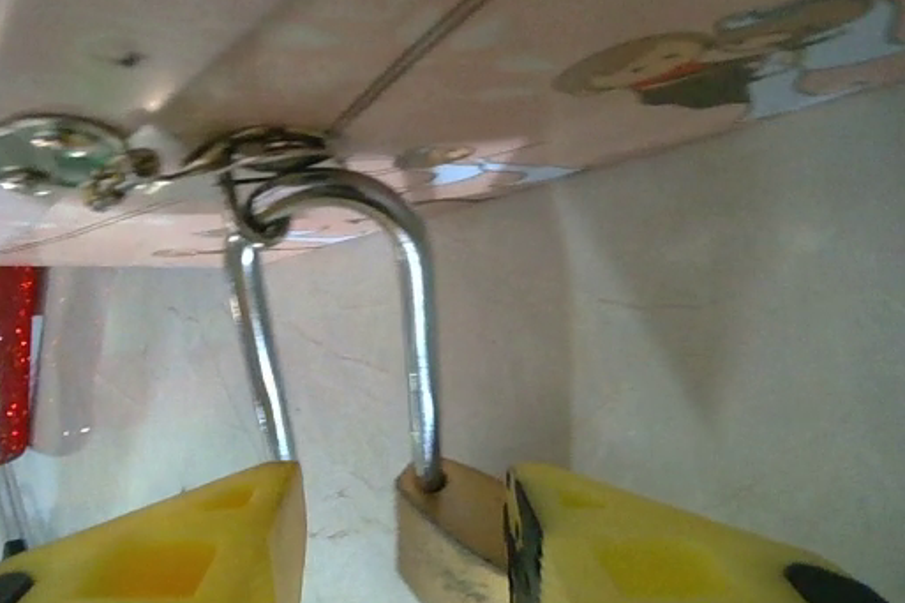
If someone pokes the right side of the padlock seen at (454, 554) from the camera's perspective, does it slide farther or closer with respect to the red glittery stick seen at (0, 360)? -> Closer
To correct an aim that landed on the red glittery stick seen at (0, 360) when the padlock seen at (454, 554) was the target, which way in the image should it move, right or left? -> Right
